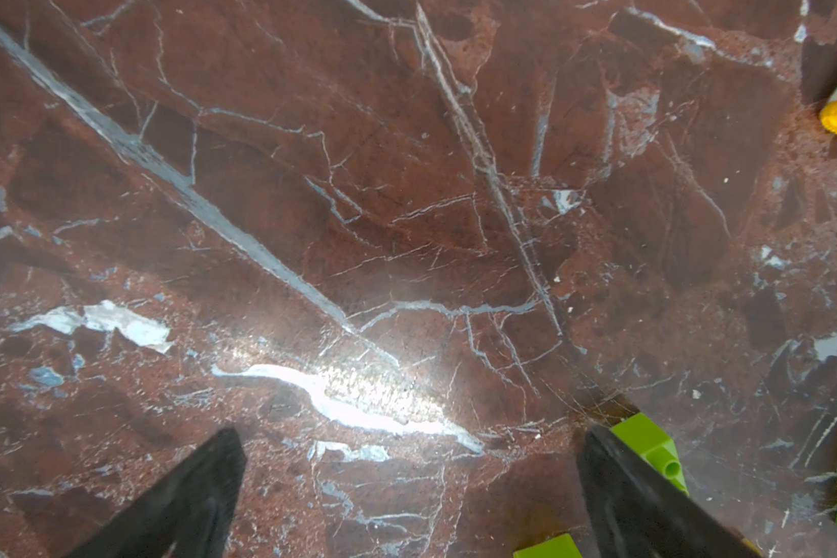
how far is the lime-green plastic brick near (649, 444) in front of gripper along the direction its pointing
4.2cm more.

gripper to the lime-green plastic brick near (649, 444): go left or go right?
I'd say right.

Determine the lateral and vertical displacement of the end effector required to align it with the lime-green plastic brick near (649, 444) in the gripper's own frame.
The gripper should go 10.9cm to the right and 5.7cm down.

